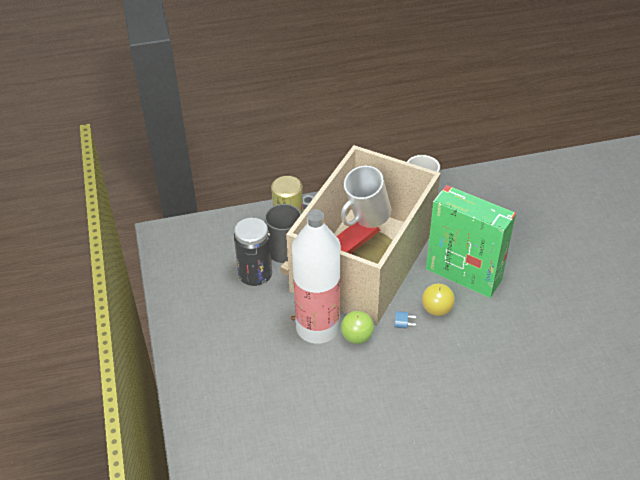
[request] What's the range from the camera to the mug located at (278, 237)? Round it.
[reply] 1.8 metres
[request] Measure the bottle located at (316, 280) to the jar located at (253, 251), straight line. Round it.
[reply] 0.2 metres
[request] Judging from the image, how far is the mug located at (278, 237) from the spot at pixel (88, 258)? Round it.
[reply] 1.5 metres
